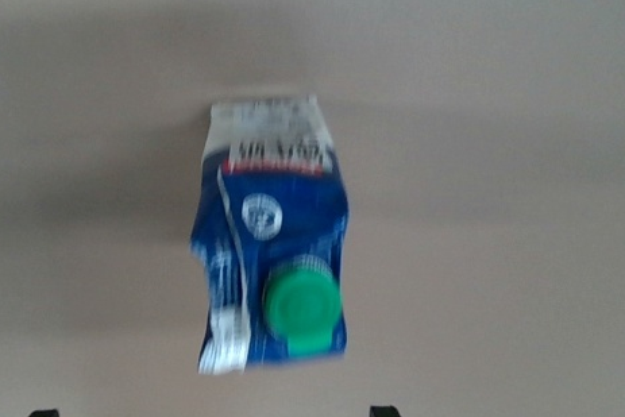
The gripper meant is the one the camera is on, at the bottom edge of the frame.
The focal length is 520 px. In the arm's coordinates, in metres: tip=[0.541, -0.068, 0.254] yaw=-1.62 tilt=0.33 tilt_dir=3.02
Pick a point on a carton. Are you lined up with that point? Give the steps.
Carton: pixel (274, 253)
Where the gripper would land: (224, 319)
Gap right in the image ≈ 0.020 m
Gap up in the image ≈ 0.025 m
Image right, in the arm's axes = (cos(yaw), sin(yaw)) = (cos(-1.62), sin(-1.62)) = (-0.049, -0.999)
Image up, in the arm's axes = (-sin(yaw), cos(yaw)) = (0.999, -0.049)
Move = gap right · image right + gap up · image up = 0.020 · (-0.049, -0.999) + 0.025 · (0.999, -0.049) = (0.024, -0.021) m
Target = tip + move = (0.541, -0.068) + (0.024, -0.021) = (0.565, -0.089) m
Length of the move = √(0.024² + (-0.021)²) = 0.032 m
Lined up (within 0.02 m)? 0.032 ≥ 0.02, so no
